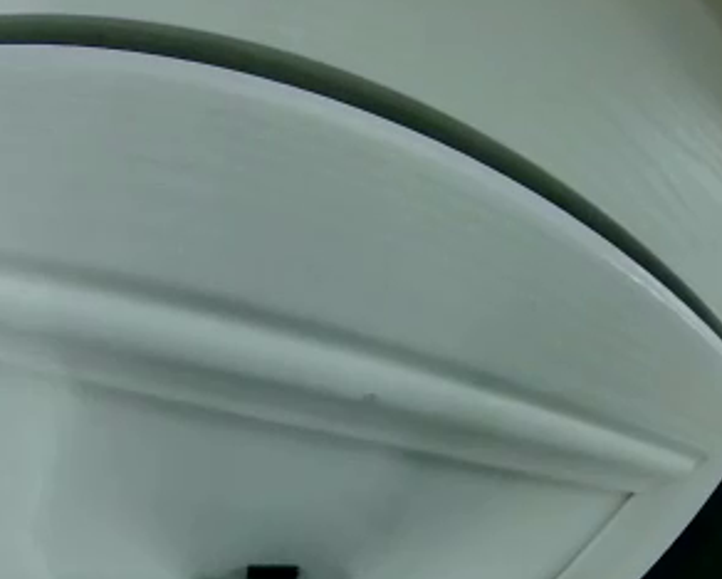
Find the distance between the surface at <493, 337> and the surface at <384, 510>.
Looks like 5.1 cm.
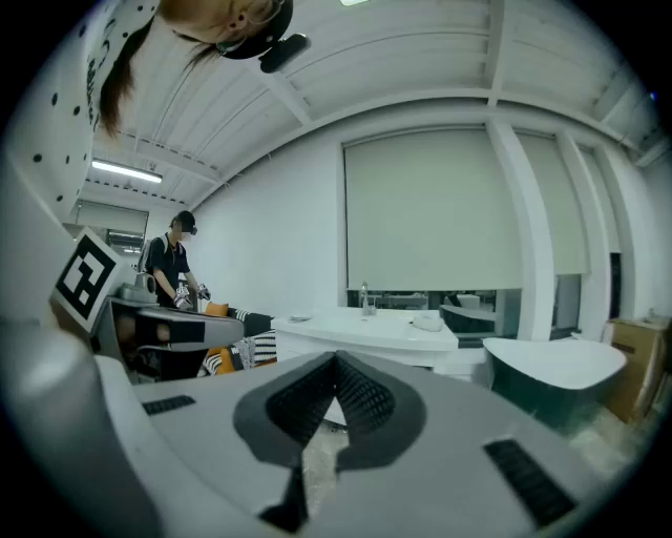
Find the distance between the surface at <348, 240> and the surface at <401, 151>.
Looks like 102.1 cm.
